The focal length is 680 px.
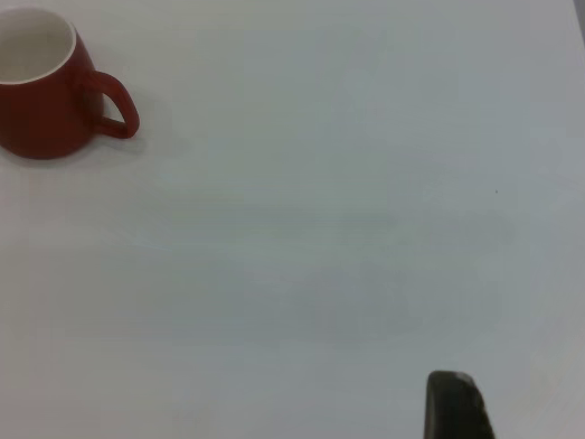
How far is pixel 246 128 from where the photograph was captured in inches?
22.87

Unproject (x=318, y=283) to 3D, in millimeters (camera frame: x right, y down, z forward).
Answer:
(19, 48, 509)

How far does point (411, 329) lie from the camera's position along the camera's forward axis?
0.492 meters

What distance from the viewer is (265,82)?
23.96 inches

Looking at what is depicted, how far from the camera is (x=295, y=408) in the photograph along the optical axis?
0.459 metres

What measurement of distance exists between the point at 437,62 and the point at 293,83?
137 mm

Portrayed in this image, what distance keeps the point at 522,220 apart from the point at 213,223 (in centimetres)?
24.8

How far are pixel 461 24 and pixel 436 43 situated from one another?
0.037 m

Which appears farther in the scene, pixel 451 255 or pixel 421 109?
pixel 421 109

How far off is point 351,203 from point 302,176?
0.153ft

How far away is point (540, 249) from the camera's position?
1.748 feet

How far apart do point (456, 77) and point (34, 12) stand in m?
0.358

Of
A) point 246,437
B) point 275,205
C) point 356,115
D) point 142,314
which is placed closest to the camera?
point 246,437

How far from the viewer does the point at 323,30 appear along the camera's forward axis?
2.114 ft

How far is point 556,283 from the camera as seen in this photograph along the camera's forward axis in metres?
0.517

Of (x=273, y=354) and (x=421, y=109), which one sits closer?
(x=273, y=354)

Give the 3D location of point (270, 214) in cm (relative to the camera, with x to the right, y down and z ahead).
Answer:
(-1.8, -0.4, 53.8)

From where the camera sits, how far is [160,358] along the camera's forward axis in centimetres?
47.3

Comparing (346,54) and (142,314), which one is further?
(346,54)

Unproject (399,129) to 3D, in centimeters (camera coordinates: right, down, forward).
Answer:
(9.3, -7.8, 58.8)

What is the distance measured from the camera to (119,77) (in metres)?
0.602

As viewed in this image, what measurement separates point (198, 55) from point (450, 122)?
0.762 ft

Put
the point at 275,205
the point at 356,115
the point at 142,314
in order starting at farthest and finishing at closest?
the point at 356,115, the point at 275,205, the point at 142,314
